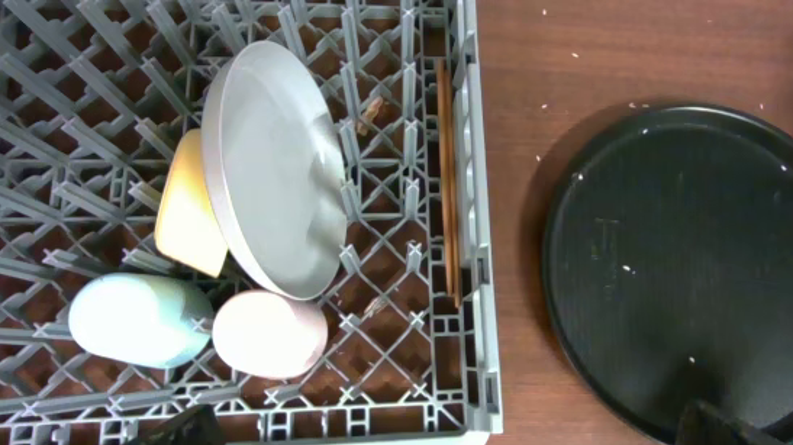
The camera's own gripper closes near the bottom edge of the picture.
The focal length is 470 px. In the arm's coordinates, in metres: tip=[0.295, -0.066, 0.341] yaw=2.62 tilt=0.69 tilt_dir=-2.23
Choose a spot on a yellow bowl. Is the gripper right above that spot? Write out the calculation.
Yellow bowl: pixel (186, 221)
Spot straight below the gripper: (410, 384)
Offset right in the picture ≈ -0.165 m
Offset up in the picture ≈ 0.115 m
Picture right, in the arm's axes = (cos(yaw), sin(yaw)) = (cos(2.62), sin(2.62)) = (-0.867, 0.498)
Picture up, in the arm's axes = (-sin(yaw), cos(yaw)) = (-0.498, -0.867)
Move = offset right · picture right + offset up · picture up = -0.165 · (-0.867, 0.498) + 0.115 · (-0.498, -0.867) = (0.086, -0.182) m
Target = tip + move = (0.295, -0.066) + (0.086, -0.182) = (0.381, -0.248) m
Distance to move = √(0.086² + (-0.182)²) = 0.201 m
Lined up (within 0.02 m)? 0.201 ≥ 0.02, so no
